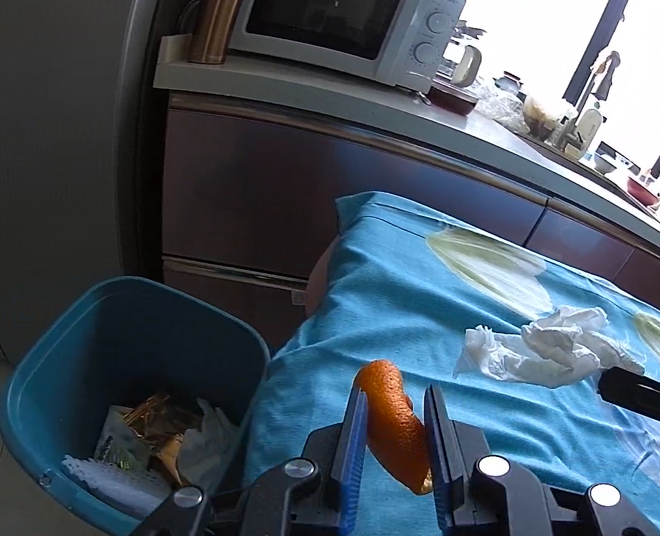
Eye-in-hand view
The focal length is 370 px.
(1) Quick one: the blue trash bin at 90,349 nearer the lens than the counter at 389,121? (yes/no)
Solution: Yes.
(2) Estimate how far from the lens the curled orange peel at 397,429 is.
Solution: Approx. 11.0 cm.
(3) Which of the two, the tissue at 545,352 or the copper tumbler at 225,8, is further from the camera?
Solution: The copper tumbler.
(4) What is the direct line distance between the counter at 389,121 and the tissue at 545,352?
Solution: Approx. 49.3 cm.
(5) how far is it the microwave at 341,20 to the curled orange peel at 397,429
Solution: Approx. 73.7 cm.
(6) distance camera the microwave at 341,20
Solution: Approx. 60.9 cm.
